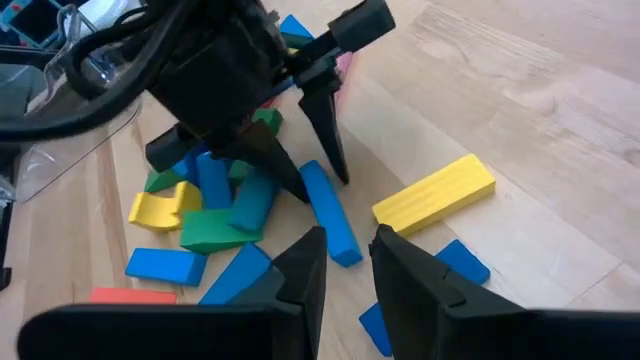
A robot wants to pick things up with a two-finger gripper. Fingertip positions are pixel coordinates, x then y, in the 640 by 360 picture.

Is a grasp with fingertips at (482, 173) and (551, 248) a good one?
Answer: No

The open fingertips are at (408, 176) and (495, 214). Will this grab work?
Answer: Yes

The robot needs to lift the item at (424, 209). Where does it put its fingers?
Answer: [[414, 174], [453, 233]]

